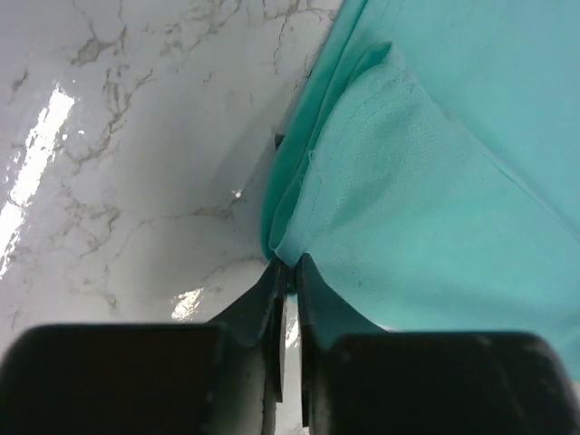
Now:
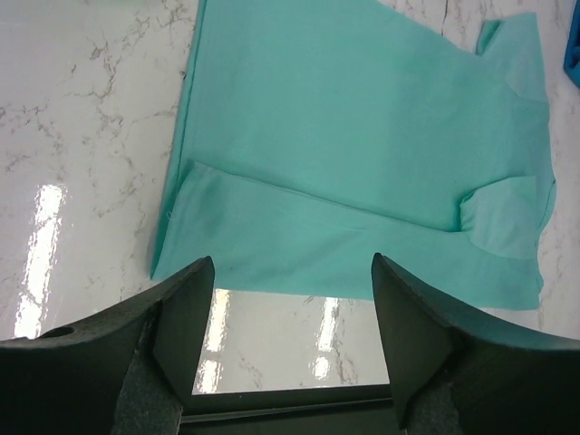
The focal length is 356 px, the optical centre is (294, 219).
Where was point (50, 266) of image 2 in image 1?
out of view
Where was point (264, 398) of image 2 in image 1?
out of view
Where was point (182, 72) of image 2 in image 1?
[277, 132]
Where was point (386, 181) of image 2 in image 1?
hidden
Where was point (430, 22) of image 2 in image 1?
out of view
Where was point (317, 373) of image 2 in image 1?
out of view
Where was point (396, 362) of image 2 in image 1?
on the gripper
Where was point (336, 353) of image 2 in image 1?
out of view
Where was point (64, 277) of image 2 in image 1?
out of view
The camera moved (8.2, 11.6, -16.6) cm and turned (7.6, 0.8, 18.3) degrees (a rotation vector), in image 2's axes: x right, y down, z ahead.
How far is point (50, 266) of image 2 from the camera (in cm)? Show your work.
In image 1: out of view, so can't triangulate
Estimated depth ~ 26.9 cm
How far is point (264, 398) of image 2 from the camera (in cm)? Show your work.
In image 1: out of view, so can't triangulate
Estimated depth ~ 35.8 cm
